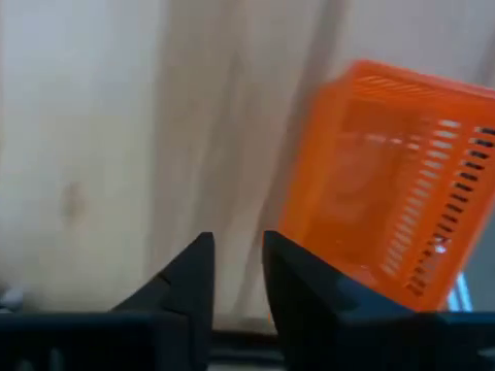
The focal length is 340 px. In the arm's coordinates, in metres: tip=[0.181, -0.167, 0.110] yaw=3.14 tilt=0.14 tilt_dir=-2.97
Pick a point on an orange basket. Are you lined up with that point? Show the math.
Orange basket: pixel (416, 137)
Where the gripper would land: (197, 159)
Error right in the picture ≈ 0.151 m
Error up in the picture ≈ 0.013 m
Picture right, in the arm's axes = (cos(yaw), sin(yaw)) = (cos(3.14), sin(3.14)) = (-1.000, 0.002)
Picture up, in the arm's axes = (-sin(yaw), cos(yaw)) = (-0.002, -1.000)
Move = error right · picture right + error up · picture up = 0.151 · (-1.000, 0.002) + 0.013 · (-0.002, -1.000) = (-0.151, -0.013) m
Goal = tip + move = (0.181, -0.167) + (-0.151, -0.013) = (0.030, -0.180) m
Distance to move = √((-0.151)² + (-0.013)²) = 0.152 m
Lined up (within 0.02 m)? 0.152 ≥ 0.02, so no
